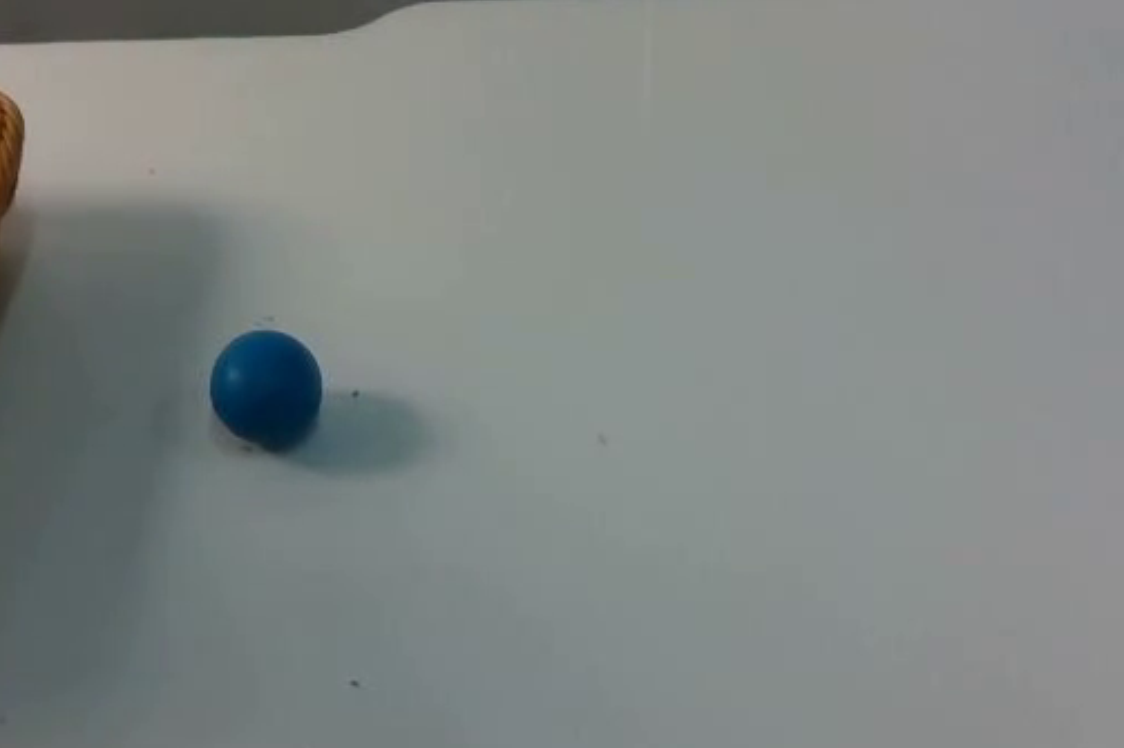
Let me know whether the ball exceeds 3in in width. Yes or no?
No

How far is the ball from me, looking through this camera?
I'd estimate 19.7in.

